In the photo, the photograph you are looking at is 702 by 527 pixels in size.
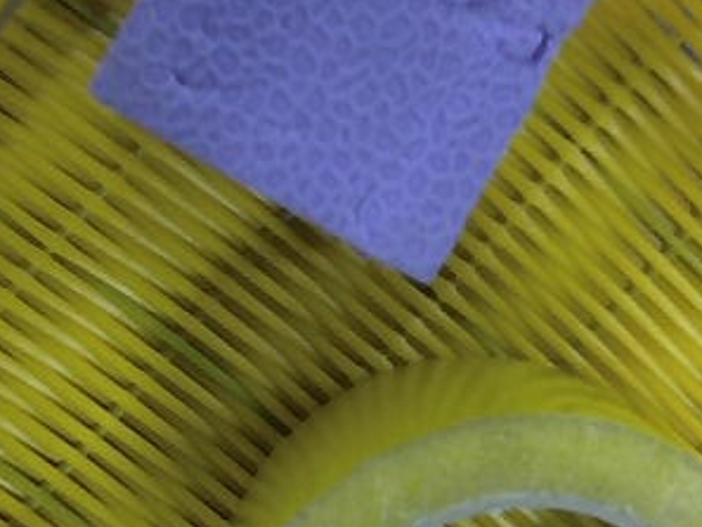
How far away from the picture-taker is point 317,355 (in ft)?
0.790

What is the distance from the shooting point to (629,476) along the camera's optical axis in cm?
19.7

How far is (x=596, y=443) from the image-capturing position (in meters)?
0.195

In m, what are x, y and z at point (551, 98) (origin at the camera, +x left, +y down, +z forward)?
(-0.043, -0.036, 0.240)

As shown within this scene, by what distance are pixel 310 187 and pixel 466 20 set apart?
3.5cm

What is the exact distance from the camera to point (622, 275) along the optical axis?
24.9cm

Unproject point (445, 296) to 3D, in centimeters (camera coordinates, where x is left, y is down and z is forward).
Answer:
(-2.1, 0.7, 24.1)

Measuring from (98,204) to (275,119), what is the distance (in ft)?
0.245

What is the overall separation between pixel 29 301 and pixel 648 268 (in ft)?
0.449

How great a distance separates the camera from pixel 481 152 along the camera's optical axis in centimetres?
17.4

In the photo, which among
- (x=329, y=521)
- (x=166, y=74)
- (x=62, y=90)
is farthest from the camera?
(x=62, y=90)

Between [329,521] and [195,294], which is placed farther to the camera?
[195,294]

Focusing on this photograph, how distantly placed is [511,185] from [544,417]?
64mm

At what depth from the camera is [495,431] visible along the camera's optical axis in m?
0.192

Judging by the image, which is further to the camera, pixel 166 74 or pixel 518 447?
pixel 518 447

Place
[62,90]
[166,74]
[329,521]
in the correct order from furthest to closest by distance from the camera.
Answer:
[62,90]
[329,521]
[166,74]

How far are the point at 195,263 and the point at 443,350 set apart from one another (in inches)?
2.27

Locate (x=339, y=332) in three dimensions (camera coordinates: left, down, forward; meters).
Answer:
(0.003, 0.015, 0.239)

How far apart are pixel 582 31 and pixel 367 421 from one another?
0.319ft

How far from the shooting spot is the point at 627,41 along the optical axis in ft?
0.787

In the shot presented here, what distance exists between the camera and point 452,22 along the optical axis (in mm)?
170

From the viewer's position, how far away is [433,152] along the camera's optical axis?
172 mm

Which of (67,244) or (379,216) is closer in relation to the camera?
(379,216)
